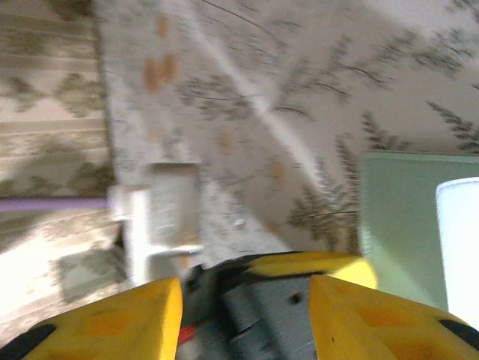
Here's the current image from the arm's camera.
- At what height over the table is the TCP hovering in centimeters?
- The tool tip's height over the table is 9.4 cm.
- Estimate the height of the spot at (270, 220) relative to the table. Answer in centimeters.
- The spot at (270, 220) is 0.0 cm above the table.
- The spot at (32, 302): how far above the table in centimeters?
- Measured up from the table, the spot at (32, 302) is at 13.4 cm.
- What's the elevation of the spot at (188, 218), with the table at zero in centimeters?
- Measured up from the table, the spot at (188, 218) is at 8.4 cm.
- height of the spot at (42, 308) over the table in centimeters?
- Relative to the table, the height of the spot at (42, 308) is 12.4 cm.
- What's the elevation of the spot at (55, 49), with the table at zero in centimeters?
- Relative to the table, the height of the spot at (55, 49) is 4.2 cm.
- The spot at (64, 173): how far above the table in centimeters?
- The spot at (64, 173) is 5.7 cm above the table.
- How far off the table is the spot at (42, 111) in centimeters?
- Relative to the table, the height of the spot at (42, 111) is 7.3 cm.
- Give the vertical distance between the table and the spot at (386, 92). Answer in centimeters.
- Relative to the table, the height of the spot at (386, 92) is 0.0 cm.
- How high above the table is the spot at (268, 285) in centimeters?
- Relative to the table, the height of the spot at (268, 285) is 6.4 cm.
